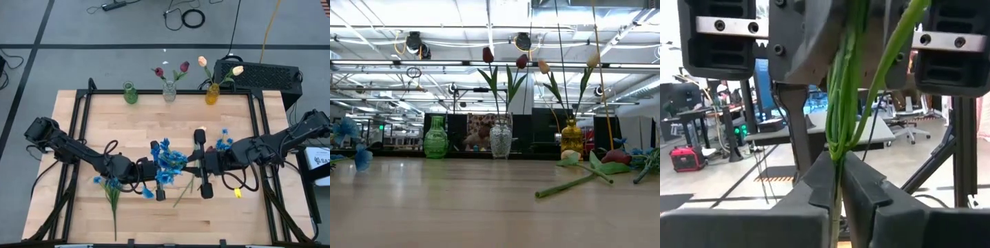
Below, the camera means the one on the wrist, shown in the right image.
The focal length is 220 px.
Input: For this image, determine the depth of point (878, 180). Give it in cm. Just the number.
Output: 7.4
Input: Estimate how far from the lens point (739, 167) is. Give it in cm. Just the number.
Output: 352.5
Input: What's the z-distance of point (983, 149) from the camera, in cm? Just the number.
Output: 302.5
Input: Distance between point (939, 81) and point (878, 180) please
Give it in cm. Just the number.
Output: 10.2
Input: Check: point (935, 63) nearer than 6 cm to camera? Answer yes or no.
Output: No.
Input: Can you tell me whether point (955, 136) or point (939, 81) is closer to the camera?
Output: point (939, 81)
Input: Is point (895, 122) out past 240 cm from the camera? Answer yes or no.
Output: Yes.
